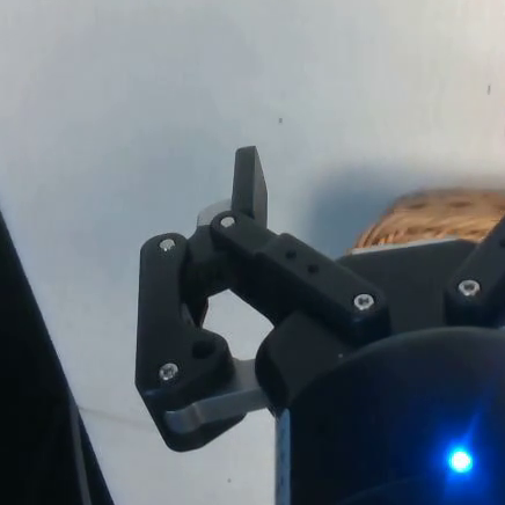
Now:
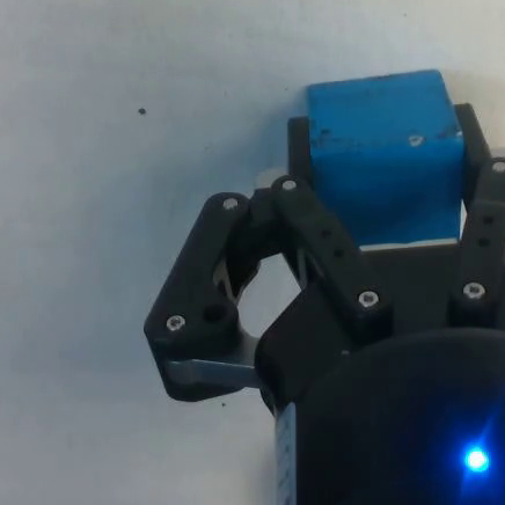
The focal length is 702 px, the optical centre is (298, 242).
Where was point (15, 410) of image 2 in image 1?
[80, 113]
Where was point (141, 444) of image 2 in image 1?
[197, 168]
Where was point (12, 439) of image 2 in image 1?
[73, 151]
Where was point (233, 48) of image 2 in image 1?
out of view
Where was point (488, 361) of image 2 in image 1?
on the gripper
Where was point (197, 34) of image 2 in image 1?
out of view
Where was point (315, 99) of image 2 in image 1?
out of view
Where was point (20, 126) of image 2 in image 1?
out of view
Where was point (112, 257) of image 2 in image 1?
out of view
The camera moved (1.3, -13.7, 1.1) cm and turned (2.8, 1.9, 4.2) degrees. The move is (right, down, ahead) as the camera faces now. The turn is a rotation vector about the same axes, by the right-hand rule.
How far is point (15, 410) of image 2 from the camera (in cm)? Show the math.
Same point in image 1: (80, 113)
Lens distortion: small
Without the rotation = (80, 113) rotated by (-2.8, -1.9, -4.2) degrees = (48, 164)
Parallax in y = 164 - 410 = -246 px
Pixels from centre = 164 - 242 = -78 px
Depth = (focal length * move down - pixels from centre * move ahead) / parallax = (702 * (-13.7) - (-78) * 1.1) / (-246) = (-9617.4 - (-85.8)) / (-246) = -9531.6 / (-246) = 38.7 cm
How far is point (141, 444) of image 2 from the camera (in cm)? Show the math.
Same point in image 1: (197, 168)
Lens distortion: small
Without the rotation = (197, 168) rotated by (-2.8, -1.9, -4.2) degrees = (170, 211)
Parallax in y = 211 - 444 = -233 px
Pixels from centre = 211 - 242 = -31 px
Depth = (focal length * move down - pixels from centre * move ahead) / parallax = (702 * (-13.7) - (-31) * 1.1) / (-233) = (-9617.4 - (-34.1)) / (-233) = -9583.3 / (-233) = 41.1 cm
